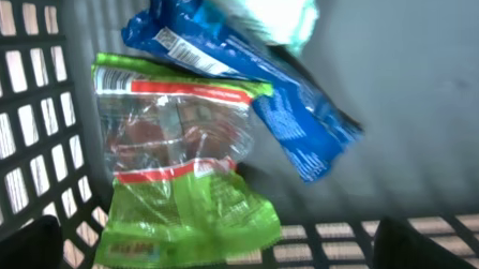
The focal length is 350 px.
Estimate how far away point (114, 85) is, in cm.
24.9
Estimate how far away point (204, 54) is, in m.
0.220
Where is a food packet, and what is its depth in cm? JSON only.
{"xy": [191, 219], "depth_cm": 25.2}
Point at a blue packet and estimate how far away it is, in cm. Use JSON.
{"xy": [181, 30], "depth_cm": 21.3}
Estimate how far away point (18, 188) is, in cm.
21.1
